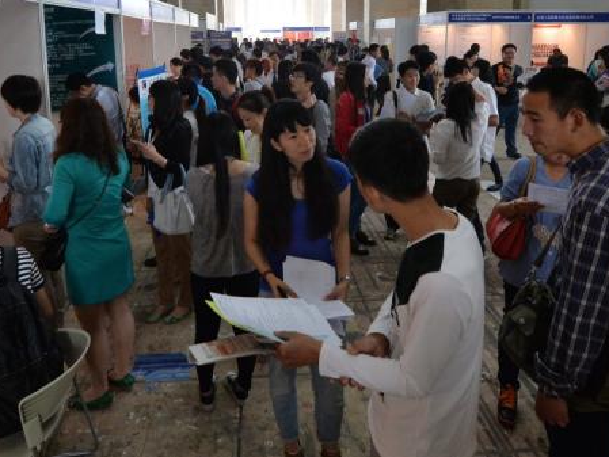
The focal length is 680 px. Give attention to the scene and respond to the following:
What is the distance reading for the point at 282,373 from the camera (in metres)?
2.66

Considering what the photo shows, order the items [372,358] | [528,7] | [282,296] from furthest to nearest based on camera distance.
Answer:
[528,7] > [282,296] > [372,358]

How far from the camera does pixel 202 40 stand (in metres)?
16.1

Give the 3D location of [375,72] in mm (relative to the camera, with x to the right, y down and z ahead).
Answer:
(1285, -2845, 12339)

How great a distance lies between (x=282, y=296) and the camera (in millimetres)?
2628

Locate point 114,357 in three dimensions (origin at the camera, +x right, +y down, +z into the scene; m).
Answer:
(-1.04, 0.71, 3.68)

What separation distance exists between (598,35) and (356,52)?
870cm

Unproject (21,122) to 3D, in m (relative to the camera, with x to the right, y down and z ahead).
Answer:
(-1.76, -0.66, 4.15)

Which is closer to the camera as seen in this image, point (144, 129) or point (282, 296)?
point (282, 296)

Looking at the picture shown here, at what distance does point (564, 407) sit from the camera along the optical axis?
1.80m

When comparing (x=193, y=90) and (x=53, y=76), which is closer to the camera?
(x=193, y=90)

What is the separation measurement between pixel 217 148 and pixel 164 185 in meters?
1.30

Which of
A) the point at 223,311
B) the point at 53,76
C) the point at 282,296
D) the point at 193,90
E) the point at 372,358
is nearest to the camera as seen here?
the point at 372,358

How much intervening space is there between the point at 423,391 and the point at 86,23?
18.6ft

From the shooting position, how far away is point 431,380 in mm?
1471

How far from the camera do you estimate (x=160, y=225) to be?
4.14 m

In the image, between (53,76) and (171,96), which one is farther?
(53,76)

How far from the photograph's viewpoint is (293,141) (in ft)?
8.44

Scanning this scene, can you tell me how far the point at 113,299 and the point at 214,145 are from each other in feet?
3.33

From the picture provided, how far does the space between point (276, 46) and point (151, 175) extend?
19.6 m

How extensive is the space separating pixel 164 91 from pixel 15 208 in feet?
3.81

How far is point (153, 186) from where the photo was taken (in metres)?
4.29

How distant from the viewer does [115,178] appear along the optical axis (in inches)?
129
